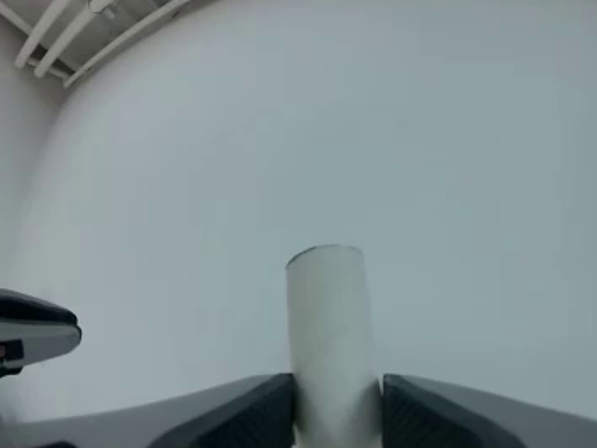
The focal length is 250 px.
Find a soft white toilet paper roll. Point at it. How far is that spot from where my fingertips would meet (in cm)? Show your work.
Where the fingertips would meet: pixel (322, 366), depth ~ 10.7 cm
Soft white toilet paper roll: pixel (340, 426), depth ~ 9.9 cm
Ahead = object depth - fingertip depth = 9.9 - 10.7 = -0.8 cm
Right of the fingertips ~ 0.8 cm
Down from the fingertips ~ 2.6 cm
Distance = sqrt(ahead**2 + right**2 + down**2) = sqrt((-0.8)**2 + 0.8**2 + 2.6**2) = 2.8 cm
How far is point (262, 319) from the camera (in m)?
0.409
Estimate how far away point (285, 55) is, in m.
0.557
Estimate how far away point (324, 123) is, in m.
0.470
